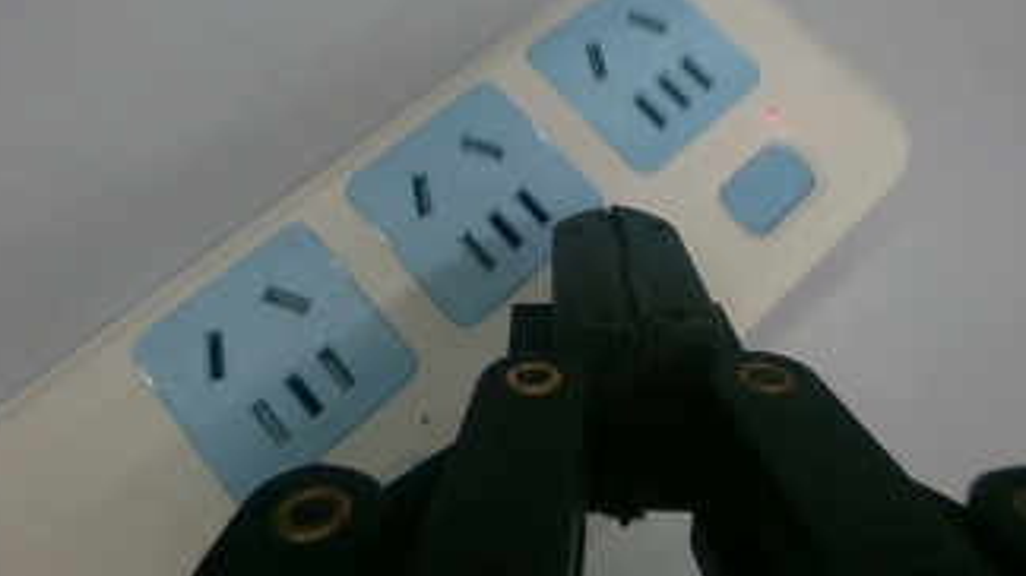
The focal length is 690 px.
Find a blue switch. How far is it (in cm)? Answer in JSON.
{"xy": [767, 188], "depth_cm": 12.5}
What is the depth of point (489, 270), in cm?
11.6
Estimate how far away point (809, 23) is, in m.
0.17
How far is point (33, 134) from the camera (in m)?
0.15
